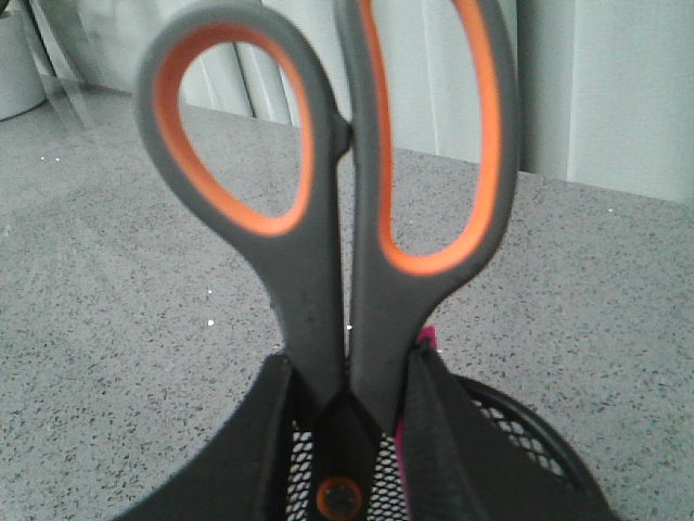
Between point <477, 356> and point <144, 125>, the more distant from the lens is point <477, 356>.
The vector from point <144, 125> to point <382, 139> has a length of 46 mm.
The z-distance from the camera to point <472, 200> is 389 mm.
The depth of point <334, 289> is 103 mm.
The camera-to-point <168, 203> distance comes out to 470 mm.
